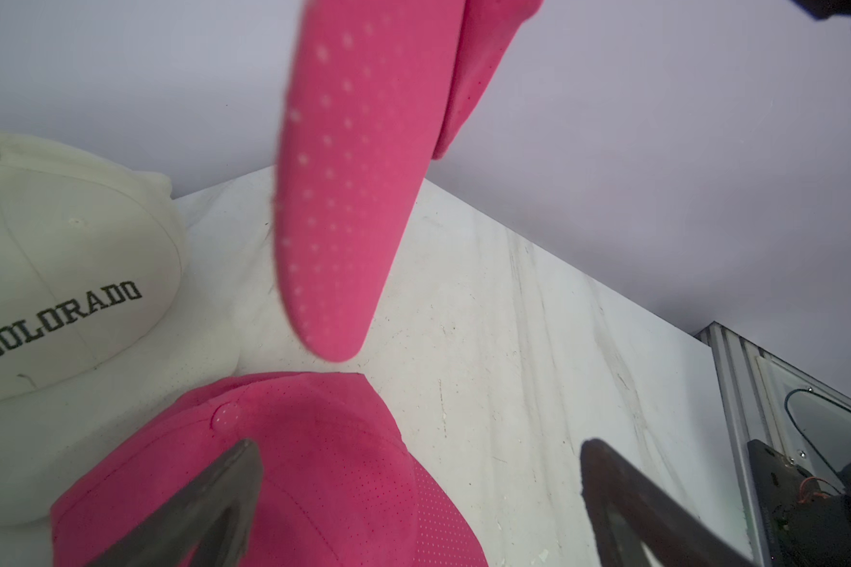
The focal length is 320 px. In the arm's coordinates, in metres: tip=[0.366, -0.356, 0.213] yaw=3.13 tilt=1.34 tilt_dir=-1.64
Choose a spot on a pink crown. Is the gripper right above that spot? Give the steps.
Pink crown: pixel (294, 464)
Spot straight below the gripper: below the picture
Offset right in the picture ≈ -0.050 m
Offset up in the picture ≈ 0.039 m
Picture right, in the arm's axes = (cos(yaw), sin(yaw)) = (cos(3.13), sin(3.13)) = (-1.000, 0.012)
Picture up, in the arm's axes = (-sin(yaw), cos(yaw)) = (-0.012, -1.000)
Move = offset right × picture right + offset up × picture up = -0.050 × (-1.000, 0.012) + 0.039 × (-0.012, -1.000) = (0.050, -0.040) m
Goal = tip + move = (0.366, -0.356) + (0.050, -0.040) = (0.416, -0.396) m
Distance to move = √(0.050² + (-0.040)²) = 0.064 m
Lined up (within 0.02 m)? 0.064 ≥ 0.02, so no
